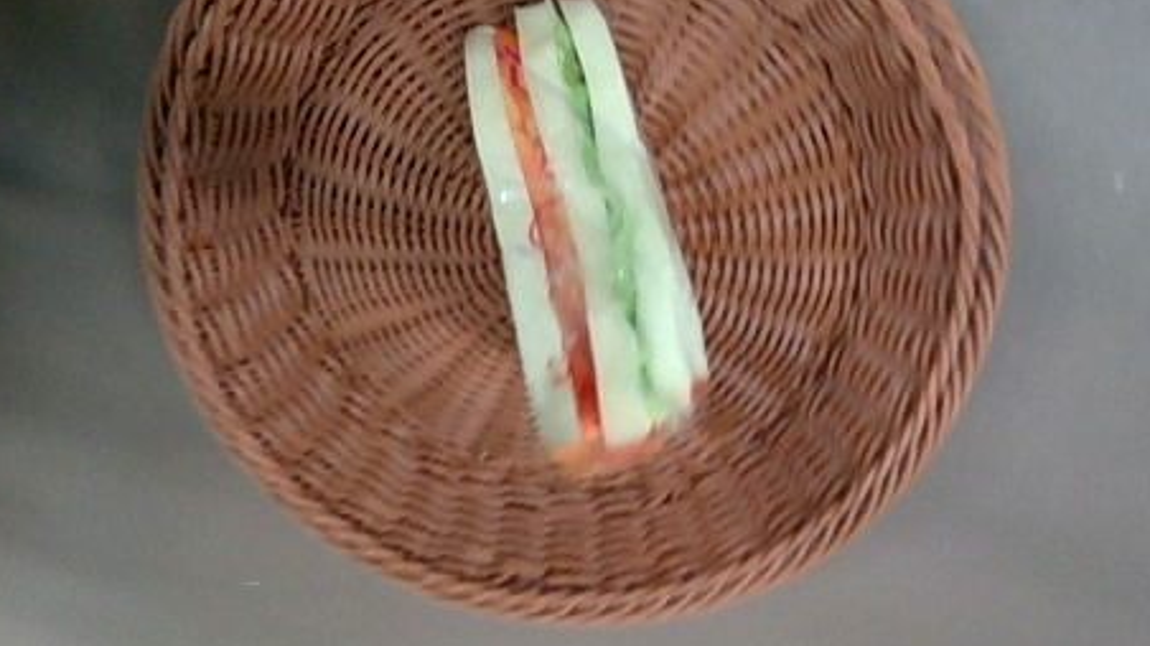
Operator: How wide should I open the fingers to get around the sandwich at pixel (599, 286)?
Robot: 2.0 inches
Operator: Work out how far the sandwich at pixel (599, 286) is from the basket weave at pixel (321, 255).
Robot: 5.8 inches
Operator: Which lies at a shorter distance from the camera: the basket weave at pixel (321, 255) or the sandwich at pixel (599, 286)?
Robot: the sandwich
